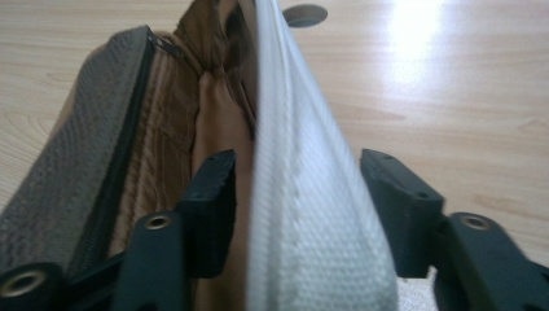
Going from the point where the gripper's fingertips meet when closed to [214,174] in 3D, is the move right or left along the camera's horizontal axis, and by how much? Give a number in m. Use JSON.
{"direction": "left", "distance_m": 0.027}

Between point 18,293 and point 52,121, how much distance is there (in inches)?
9.11

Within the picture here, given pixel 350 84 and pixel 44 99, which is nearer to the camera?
pixel 350 84

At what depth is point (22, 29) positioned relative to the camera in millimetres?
359

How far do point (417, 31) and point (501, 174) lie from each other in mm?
148

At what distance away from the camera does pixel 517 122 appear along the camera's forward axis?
0.168 metres

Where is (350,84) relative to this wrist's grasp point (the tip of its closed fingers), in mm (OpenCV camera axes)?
(48, -59, 96)

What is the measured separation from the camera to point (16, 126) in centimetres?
23.0

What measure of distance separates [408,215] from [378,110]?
13.1 centimetres

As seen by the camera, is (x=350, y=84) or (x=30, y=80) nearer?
(x=350, y=84)

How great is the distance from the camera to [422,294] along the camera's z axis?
11.9 cm

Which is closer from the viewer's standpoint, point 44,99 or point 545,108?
point 545,108

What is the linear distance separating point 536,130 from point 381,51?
0.383ft

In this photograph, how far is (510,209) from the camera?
13.6cm

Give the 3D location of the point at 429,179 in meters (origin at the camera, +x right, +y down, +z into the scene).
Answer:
(0.084, 0.013, 0.152)

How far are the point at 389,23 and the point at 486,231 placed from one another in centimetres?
24.2

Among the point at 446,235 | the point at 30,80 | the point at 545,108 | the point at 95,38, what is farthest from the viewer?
the point at 95,38

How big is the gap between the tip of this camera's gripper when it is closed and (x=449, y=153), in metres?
0.104

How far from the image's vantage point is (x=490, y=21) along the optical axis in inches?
9.26

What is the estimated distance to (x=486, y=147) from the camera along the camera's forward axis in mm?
160

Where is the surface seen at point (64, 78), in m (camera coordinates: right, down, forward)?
(-0.202, -0.074, 0.268)

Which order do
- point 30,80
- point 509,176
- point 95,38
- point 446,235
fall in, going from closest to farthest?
point 446,235
point 509,176
point 30,80
point 95,38

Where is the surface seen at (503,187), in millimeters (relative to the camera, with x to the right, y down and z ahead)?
(118, 17, 144)

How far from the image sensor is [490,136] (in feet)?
0.537

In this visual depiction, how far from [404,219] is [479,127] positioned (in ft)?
0.448

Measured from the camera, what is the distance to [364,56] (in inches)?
8.97

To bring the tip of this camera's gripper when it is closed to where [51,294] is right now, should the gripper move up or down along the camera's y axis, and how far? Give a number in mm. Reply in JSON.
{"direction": "down", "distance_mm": 18}
